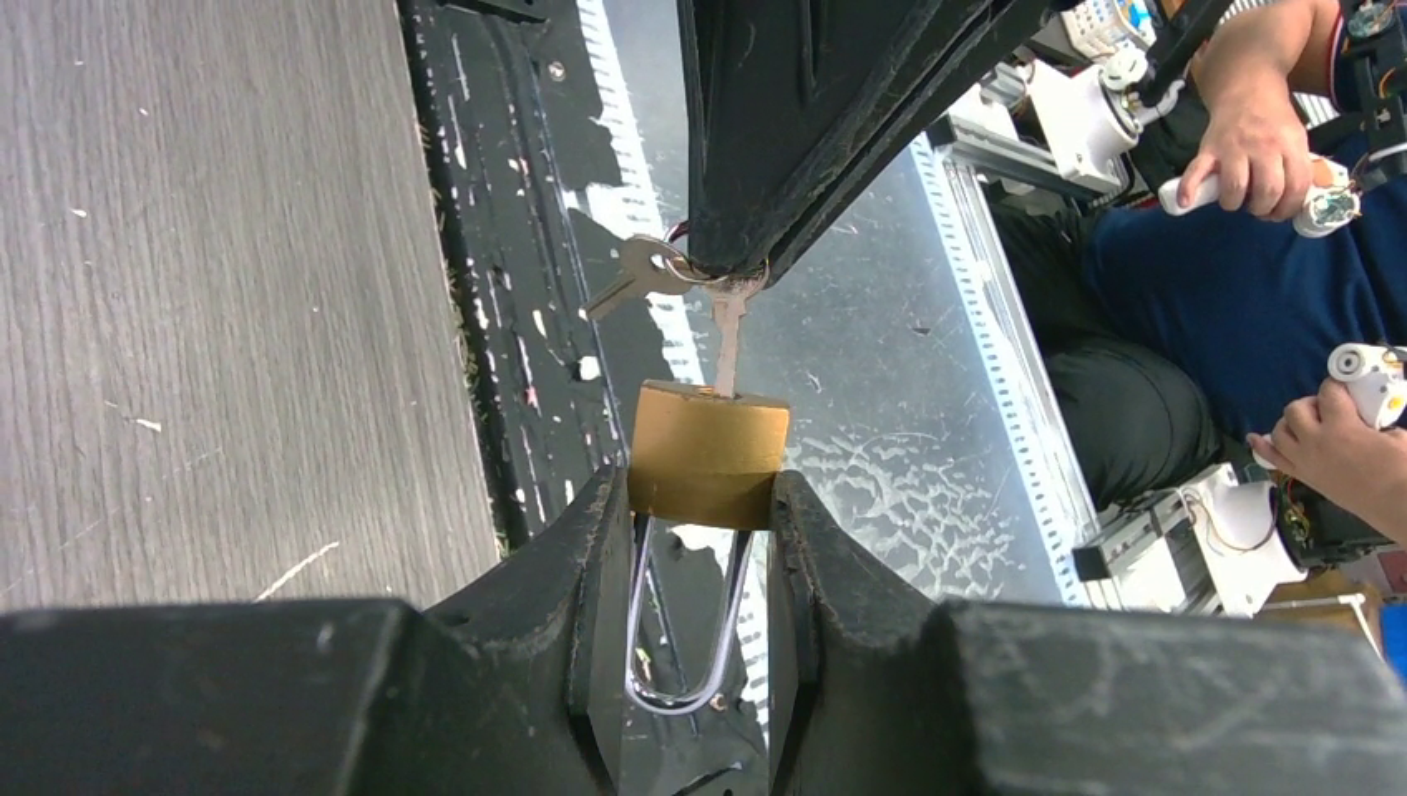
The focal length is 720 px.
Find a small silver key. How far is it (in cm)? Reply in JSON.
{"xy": [652, 261], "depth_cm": 13.9}
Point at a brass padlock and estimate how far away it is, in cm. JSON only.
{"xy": [710, 440], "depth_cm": 13.9}
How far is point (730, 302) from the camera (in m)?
0.140
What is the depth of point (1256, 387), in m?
0.817
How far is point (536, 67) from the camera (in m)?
0.401
